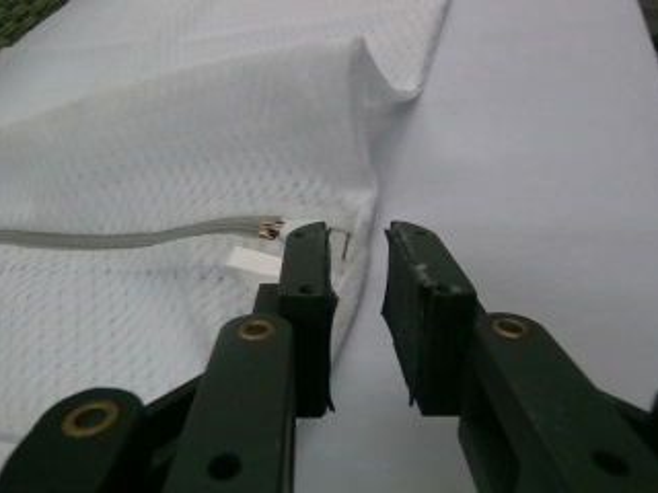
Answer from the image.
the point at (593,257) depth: 14.0cm.
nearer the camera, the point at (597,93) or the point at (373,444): The point at (373,444).
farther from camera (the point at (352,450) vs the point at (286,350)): The point at (352,450).
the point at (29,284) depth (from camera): 19.8cm.
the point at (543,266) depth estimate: 14.3cm.
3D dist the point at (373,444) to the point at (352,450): 0.6cm.
